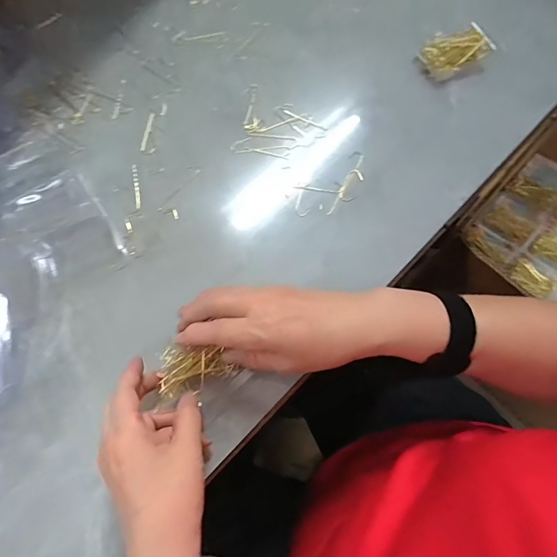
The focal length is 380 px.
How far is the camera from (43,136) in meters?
0.422

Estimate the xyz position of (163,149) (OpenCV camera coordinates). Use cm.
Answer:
(-12.7, -14.1, 42.4)

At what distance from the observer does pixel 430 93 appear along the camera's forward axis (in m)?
0.460

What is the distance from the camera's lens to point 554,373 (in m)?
0.288

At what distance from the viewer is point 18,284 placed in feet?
1.170

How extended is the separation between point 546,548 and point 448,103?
436mm

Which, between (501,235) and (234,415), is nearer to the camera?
(234,415)

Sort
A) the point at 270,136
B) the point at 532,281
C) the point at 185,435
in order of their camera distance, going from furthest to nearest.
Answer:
the point at 532,281
the point at 270,136
the point at 185,435

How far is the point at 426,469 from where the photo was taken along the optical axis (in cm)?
28.1

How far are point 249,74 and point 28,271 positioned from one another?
0.329m

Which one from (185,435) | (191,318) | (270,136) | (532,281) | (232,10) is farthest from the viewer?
(532,281)

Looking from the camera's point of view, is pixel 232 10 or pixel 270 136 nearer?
pixel 270 136

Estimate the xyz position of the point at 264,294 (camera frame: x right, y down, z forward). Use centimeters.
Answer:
(-1.1, 1.3, 29.4)

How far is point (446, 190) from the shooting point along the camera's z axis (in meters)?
0.407

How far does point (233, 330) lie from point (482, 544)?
0.634 ft

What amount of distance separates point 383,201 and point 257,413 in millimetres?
246

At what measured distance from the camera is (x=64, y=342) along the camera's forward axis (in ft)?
1.120

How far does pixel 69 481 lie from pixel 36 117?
1.264ft

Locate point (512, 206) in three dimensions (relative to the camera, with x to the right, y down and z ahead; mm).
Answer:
(404, -122, 678)

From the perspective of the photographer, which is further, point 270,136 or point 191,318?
point 270,136

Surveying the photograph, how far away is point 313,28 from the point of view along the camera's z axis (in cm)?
49.8

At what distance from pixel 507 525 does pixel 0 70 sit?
0.634 m

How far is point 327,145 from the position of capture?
428 mm
